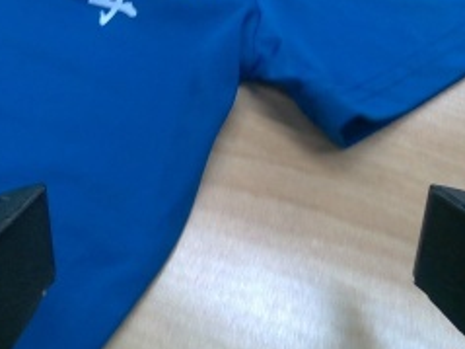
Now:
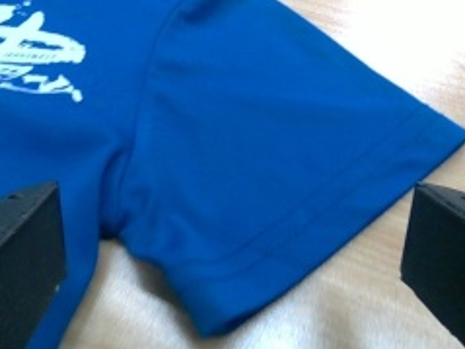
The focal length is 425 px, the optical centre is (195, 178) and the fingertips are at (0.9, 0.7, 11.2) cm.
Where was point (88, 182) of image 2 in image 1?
[224, 39]
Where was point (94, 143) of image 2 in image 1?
[222, 15]
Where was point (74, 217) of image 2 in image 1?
[215, 64]
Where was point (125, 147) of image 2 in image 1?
[254, 11]
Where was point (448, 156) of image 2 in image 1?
out of view
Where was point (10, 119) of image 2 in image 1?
out of view
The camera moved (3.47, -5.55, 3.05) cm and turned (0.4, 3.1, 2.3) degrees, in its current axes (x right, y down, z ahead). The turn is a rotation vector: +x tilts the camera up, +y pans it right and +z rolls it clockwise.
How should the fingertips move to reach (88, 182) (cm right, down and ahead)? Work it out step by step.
In image 1: (224, 39)
Lens distortion: small
Without the rotation = (224, 39) rotated by (-0.4, -3.1, -2.3) degrees = (195, 42)
Disparity in y = 42 − 182 = -140 px
Pixels from centre = 42 − 178 = -136 px
Depth = (focal length × move down − pixels from centre × move ahead) / disparity = (425 × (-5.55) − (-136) × 3.05) / (-140) = (-2358.75 − (-414.8)) / (-140) = -1943.95 / (-140) = 13.9 cm
Right of the camera = (x − centre x) × depth / focal length = (88 − 195) × 13.9 / 425 = -3.5 cm
Down from the camera = (y − centre y) × depth / focal length = (182 − 178) × 13.9 / 425 = 0.1 cm
Offset = (right, down, depth) − fingertips = (-3.5, 0.1, 13.9) − (0.9, 0.7, 11.2) = (-4.4, -0.6, 2.7) cm
Between the fingers? no
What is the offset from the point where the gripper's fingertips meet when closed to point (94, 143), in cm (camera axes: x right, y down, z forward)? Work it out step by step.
In image 1: (222, 15)
Lens distortion: small
Without the rotation = (222, 15) rotated by (-0.4, -3.1, -2.3) degrees = (192, 18)
Disparity in y = 18 − 143 = -125 px
Pixels from centre = 18 − 178 = -160 px
Depth = (focal length × move down − pixels from centre × move ahead) / disparity = (425 × (-5.55) − (-160) × 3.05) / (-125) = (-2358.75 − (-488)) / (-125) = -1870.75 / (-125) = 15.0 cm
Right of the camera = (x − centre x) × depth / focal length = (94 − 195) × 15.0 / 425 = -3.6 cm
Down from the camera = (y − centre y) × depth / focal length = (143 − 178) × 15.0 / 425 = -1.2 cm
Offset = (right, down, depth) − fingertips = (-3.6, -1.2, 15.0) − (0.9, 0.7, 11.2) = (-4.5, -1.9, 3.8) cm
Between the fingers? no
